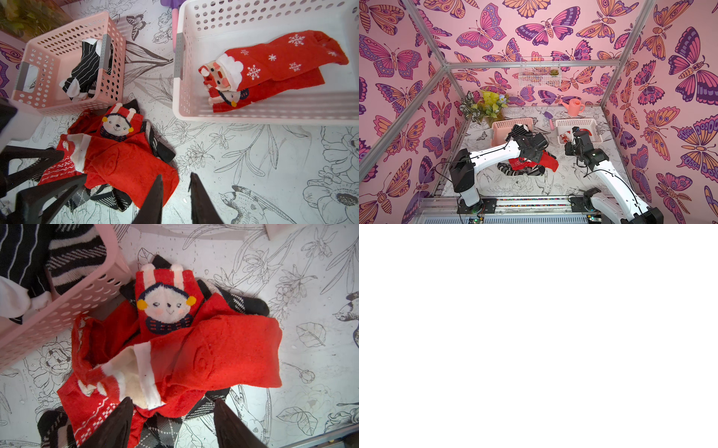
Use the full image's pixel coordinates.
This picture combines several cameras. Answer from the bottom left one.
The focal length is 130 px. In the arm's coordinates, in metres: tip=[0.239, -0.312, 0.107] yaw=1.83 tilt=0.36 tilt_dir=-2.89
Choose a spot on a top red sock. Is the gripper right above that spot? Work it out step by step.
Top red sock: at (167, 305)
Going straight down, the gripper lands at: (173, 382)
Error right in the picture ≈ -0.006 m
Error up in the picture ≈ 0.074 m
Picture right, in the arm's axes = (cos(yaw), sin(yaw)) = (cos(1.83), sin(1.83)) = (-0.256, 0.967)
Picture up, in the arm's axes = (-sin(yaw), cos(yaw)) = (-0.967, -0.256)
Move = error right * picture right + error up * picture up = -0.006 * (-0.256, 0.967) + 0.074 * (-0.967, -0.256) = (-0.070, -0.025) m
Target = tip + move = (0.239, -0.312) + (-0.070, -0.025) = (0.169, -0.337) m
Length of the move = sqrt((-0.070)^2 + (-0.025)^2) = 0.074 m
Lined up (within 0.02 m)? 0.074 >= 0.02, so no
